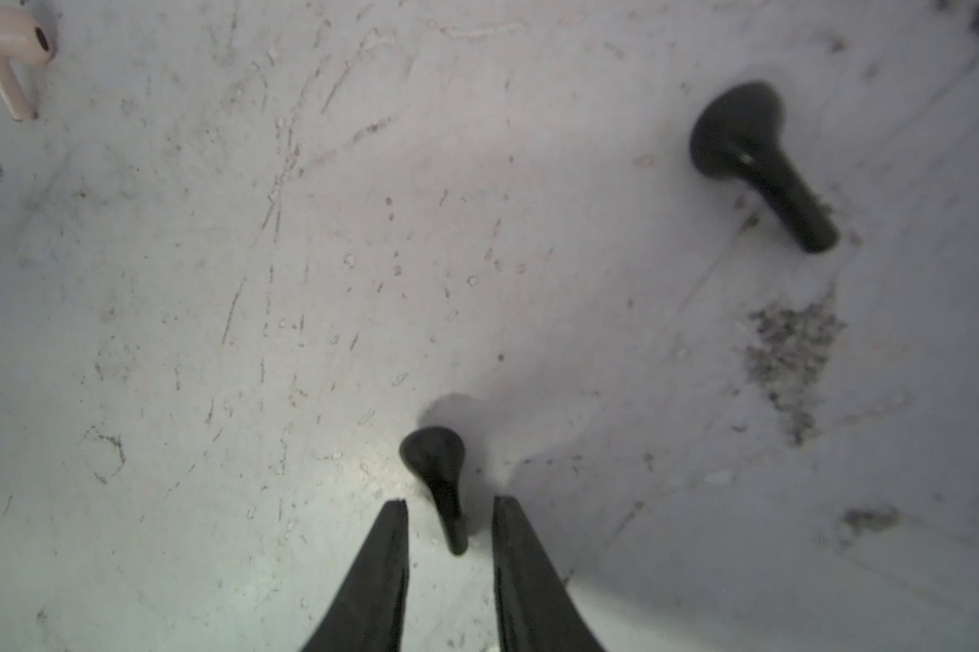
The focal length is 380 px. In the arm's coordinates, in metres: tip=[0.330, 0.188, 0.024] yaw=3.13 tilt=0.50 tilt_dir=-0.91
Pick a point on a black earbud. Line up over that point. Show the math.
Black earbud: at (436, 454)
Where the gripper would land: (451, 514)
Gap right in the image ≈ -0.003 m
Gap up in the image ≈ 0.014 m
Image right, in the arm's axes = (cos(yaw), sin(yaw)) = (cos(3.13), sin(3.13)) = (-1.000, 0.012)
Image up, in the arm's axes = (-sin(yaw), cos(yaw)) = (-0.012, -1.000)
Move = gap right × image right + gap up × image up = -0.003 × (-1.000, 0.012) + 0.014 × (-0.012, -1.000) = (0.003, -0.014) m
New position = tip + move = (0.330, 0.188) + (0.003, -0.014) = (0.333, 0.174) m
Distance to move = √(0.003² + (-0.014)²) = 0.014 m
Lined up before the move (within 0.02 m)? 0.014 < 0.02, so yes
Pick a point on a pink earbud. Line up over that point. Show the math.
Pink earbud: at (14, 43)
Where the gripper would land: (451, 514)
Gap right in the image ≈ -0.146 m
Gap up in the image ≈ 0.125 m
Image right, in the arm's axes = (cos(yaw), sin(yaw)) = (cos(3.13), sin(3.13)) = (-1.000, 0.012)
Image up, in the arm's axes = (-sin(yaw), cos(yaw)) = (-0.012, -1.000)
Move = gap right × image right + gap up × image up = -0.146 × (-1.000, 0.012) + 0.125 × (-0.012, -1.000) = (0.144, -0.127) m
New position = tip + move = (0.330, 0.188) + (0.144, -0.127) = (0.474, 0.061) m
Distance to move = √(0.144² + (-0.127)²) = 0.192 m
Lined up before the move (within 0.02 m)? 0.192 ≥ 0.02, so no
